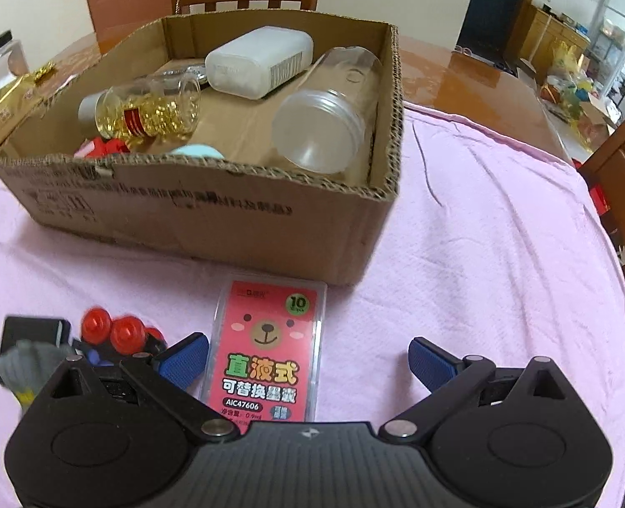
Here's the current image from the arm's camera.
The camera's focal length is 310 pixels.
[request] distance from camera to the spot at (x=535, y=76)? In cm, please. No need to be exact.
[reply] 227 cm
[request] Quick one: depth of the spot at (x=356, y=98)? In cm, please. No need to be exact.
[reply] 16 cm
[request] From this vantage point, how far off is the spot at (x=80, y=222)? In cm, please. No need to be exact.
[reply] 16 cm
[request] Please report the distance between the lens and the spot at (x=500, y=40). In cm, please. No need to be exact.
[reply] 245 cm
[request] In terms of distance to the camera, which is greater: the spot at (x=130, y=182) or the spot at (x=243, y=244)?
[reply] the spot at (x=243, y=244)
